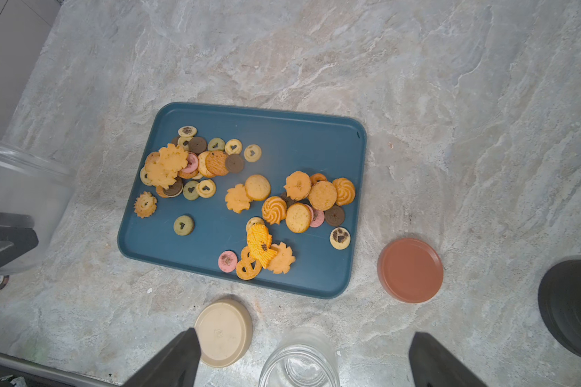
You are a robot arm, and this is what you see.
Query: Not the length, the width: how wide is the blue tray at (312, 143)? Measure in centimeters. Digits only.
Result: 27.6
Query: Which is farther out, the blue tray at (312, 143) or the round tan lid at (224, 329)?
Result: blue tray
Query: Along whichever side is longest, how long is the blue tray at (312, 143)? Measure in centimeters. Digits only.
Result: 39.1
